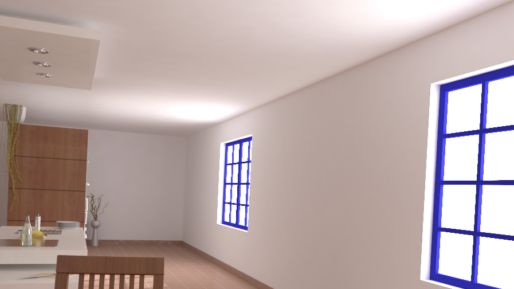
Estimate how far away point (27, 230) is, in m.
3.812
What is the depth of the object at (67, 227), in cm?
556.6
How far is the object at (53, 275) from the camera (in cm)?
351.1
